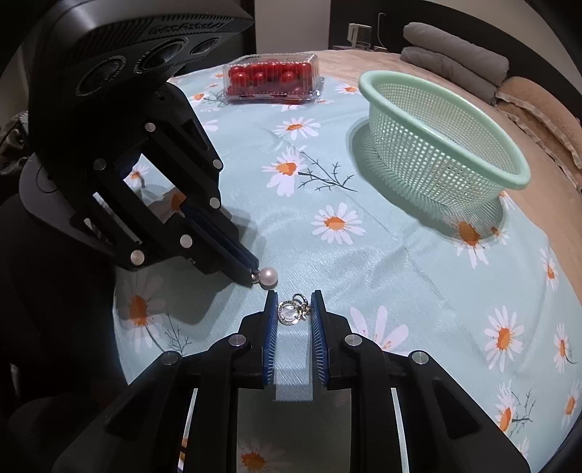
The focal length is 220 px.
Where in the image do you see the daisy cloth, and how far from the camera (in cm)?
(364, 255), 15.1 cm

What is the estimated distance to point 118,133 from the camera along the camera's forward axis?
0.075 metres

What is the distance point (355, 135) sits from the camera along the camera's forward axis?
23.4 cm

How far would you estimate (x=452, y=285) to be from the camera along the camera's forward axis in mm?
135

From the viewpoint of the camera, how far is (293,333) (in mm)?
121

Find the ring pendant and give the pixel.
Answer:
[291, 312]

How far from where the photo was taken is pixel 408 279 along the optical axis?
5.49 inches

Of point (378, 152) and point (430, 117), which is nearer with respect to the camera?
point (378, 152)

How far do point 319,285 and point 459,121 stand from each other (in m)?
0.304

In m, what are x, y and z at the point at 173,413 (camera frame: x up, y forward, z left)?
(-0.050, 0.043, 0.034)

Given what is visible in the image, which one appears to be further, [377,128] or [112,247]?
[377,128]

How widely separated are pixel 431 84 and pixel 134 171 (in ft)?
1.339

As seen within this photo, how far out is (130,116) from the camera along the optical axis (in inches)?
3.00

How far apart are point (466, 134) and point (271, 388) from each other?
14.21 inches

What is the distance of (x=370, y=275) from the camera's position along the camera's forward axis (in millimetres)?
142

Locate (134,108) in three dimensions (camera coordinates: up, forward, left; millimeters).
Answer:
(63, 73, 75)

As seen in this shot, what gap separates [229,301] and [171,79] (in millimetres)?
704

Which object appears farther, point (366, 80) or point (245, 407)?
point (366, 80)

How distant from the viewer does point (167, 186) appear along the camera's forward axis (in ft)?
0.629
